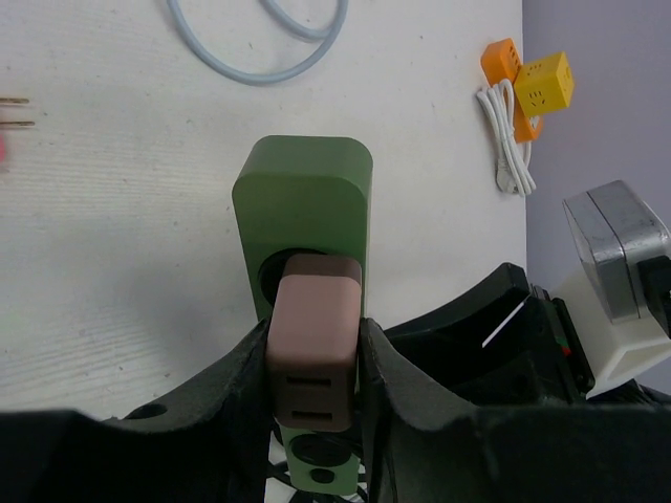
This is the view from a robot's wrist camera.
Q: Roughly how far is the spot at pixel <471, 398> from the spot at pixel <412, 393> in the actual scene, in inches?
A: roughly 4.1 in
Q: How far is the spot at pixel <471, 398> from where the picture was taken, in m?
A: 0.171 m or so.
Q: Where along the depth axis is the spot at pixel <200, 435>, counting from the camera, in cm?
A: Looks like 5.4 cm.
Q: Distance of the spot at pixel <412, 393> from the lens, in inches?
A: Roughly 3.2 in.
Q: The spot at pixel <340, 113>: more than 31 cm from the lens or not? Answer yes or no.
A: yes
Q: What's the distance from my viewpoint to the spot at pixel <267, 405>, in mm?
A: Its depth is about 106 mm.
